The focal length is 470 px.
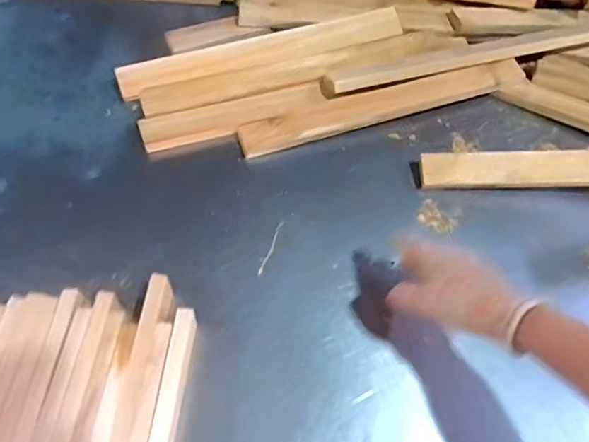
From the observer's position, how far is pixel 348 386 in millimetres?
559

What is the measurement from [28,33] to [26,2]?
8.8 cm

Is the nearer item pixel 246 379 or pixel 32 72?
pixel 246 379

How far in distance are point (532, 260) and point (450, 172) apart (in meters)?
0.169

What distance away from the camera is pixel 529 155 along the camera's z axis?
0.708m

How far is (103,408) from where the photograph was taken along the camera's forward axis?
47.5cm

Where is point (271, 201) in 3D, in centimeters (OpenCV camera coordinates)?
(-3.2, -2.7, 66.8)

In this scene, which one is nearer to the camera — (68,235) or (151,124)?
(68,235)

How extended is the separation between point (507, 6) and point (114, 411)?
0.926m

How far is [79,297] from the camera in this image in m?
0.532

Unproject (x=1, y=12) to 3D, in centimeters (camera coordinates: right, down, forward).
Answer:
(-52.9, -37.7, 83.7)

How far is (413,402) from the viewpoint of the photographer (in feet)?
1.831

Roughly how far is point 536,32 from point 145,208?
79.3cm

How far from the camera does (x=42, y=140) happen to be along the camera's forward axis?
0.704 meters

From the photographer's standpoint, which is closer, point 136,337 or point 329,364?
point 136,337

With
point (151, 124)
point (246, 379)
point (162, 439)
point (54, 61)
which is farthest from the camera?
point (54, 61)

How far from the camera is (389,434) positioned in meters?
0.538

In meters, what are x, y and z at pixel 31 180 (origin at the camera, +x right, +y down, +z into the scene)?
(-0.377, -0.058, 0.667)

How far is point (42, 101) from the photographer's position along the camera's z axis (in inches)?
29.24

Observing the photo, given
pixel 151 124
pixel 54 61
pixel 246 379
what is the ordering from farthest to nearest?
pixel 54 61, pixel 151 124, pixel 246 379

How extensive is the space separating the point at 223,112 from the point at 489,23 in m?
0.544

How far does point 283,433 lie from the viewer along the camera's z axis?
0.523 m

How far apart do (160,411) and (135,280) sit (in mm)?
182
